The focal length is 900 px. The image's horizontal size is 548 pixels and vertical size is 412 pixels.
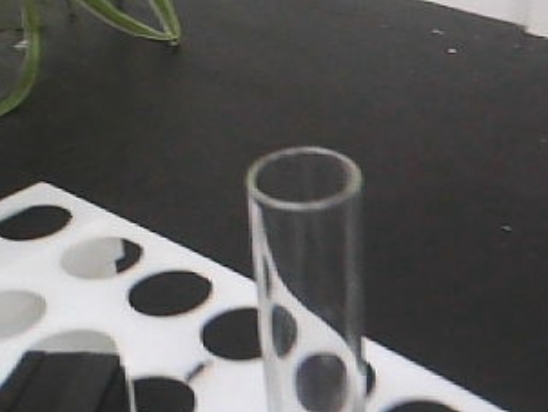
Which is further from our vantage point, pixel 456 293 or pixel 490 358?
pixel 456 293

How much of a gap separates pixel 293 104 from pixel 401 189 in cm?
12.7

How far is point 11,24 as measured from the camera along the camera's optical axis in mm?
710

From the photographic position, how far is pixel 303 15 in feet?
2.39

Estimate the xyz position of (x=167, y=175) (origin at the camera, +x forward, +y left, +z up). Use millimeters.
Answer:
(509, 59, 17)

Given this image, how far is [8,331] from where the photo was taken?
25.7cm

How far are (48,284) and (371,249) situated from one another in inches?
8.23

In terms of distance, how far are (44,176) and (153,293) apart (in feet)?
0.86

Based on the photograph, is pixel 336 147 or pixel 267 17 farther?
pixel 267 17

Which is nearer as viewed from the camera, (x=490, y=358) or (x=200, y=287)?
(x=200, y=287)

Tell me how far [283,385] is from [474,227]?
312 millimetres

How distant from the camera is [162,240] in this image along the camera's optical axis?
0.920ft

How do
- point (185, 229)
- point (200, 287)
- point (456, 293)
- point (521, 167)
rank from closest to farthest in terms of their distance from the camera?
point (200, 287) → point (456, 293) → point (185, 229) → point (521, 167)

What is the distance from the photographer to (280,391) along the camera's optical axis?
0.16 metres

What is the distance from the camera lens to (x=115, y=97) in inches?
23.61

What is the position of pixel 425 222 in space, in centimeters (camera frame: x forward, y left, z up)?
(46.0, -7.8, -0.9)

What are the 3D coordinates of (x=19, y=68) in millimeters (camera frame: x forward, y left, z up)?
(640, 175, 96)

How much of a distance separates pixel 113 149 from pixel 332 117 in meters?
0.14

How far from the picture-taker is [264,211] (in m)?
0.14

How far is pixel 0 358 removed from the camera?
0.24 meters

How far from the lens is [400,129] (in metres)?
0.55

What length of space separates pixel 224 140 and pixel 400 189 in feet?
0.38

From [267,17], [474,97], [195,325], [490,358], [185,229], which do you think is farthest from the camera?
[267,17]
